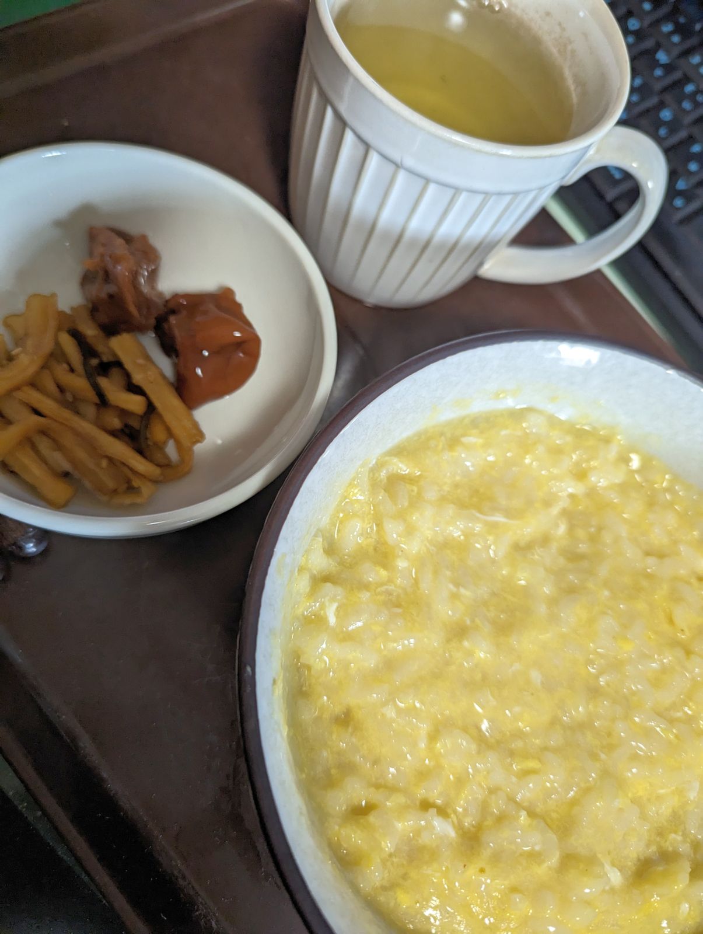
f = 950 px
the surface at (485, 650) depth: 24.1 centimeters.
the mug handle at (609, 238) depth: 26.5 centimeters.
the surface at (122, 406) depth: 25.9 centimeters.
the surface at (541, 421) depth: 26.4 centimeters.
the surface at (694, 329) depth: 29.9 centimeters.
the surface at (541, 421)–the mug handle at (609, 238) distance: 5.4 centimeters.
